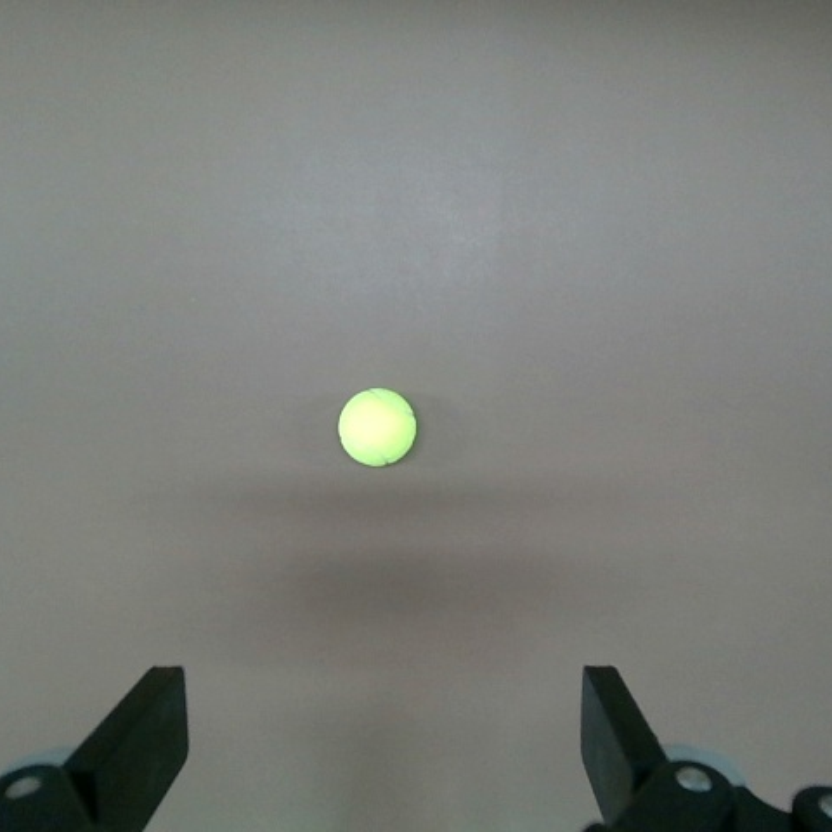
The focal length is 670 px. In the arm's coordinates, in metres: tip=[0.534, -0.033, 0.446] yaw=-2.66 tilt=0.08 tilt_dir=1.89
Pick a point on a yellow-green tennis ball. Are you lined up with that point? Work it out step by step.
Yellow-green tennis ball: at (378, 416)
Going straight down, the gripper lands at: (423, 408)
Gap right in the image ≈ -0.037 m
Gap up in the image ≈ 0.001 m
Image right, in the arm's axes = (cos(yaw), sin(yaw)) = (cos(-2.66), sin(-2.66)) = (-0.886, -0.463)
Image up, in the arm's axes = (-sin(yaw), cos(yaw)) = (0.463, -0.886)
Move = gap right × image right + gap up × image up = -0.037 × (-0.886, -0.463) + 0.001 × (0.463, -0.886) = (0.033, 0.016) m
Target = tip + move = (0.534, -0.033) + (0.033, 0.016) = (0.567, -0.017) m
Distance to move = √(0.033² + 0.016²) = 0.037 m
Lined up (within 0.02 m)? 0.037 ≥ 0.02, so no
